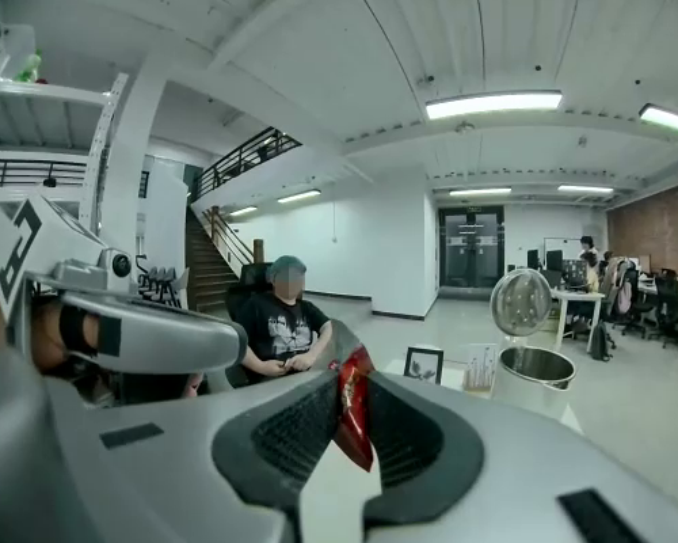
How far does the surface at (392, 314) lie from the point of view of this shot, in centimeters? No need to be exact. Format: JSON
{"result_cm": 381}

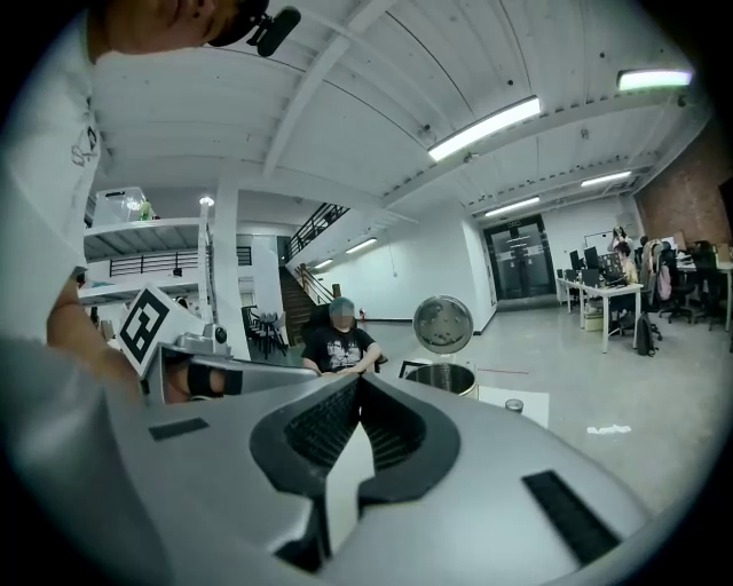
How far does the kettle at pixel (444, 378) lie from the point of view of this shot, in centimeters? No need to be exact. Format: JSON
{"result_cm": 33}

